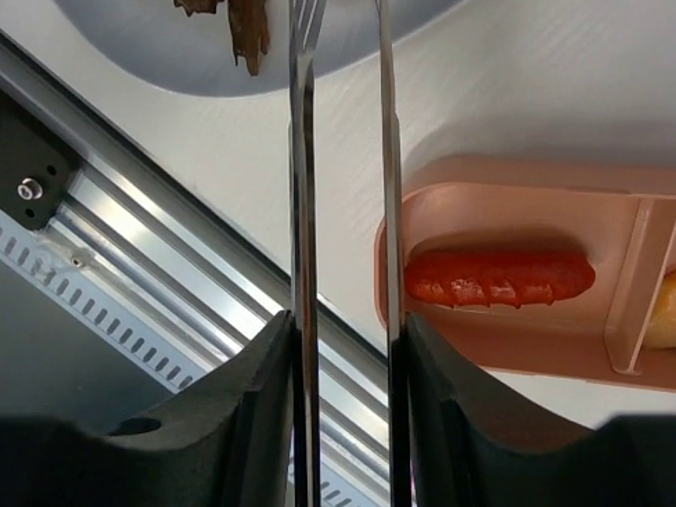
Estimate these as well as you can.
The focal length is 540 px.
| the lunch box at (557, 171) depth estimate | 24.4 cm. |
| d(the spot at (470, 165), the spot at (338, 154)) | 7.0 cm. |
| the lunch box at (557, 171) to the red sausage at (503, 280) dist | 5.7 cm. |
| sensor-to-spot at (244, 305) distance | 35.1 cm. |
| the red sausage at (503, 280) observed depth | 25.9 cm. |
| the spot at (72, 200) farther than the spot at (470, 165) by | 9.4 cm. |
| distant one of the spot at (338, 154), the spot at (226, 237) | The spot at (226, 237). |
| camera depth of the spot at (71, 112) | 32.4 cm. |
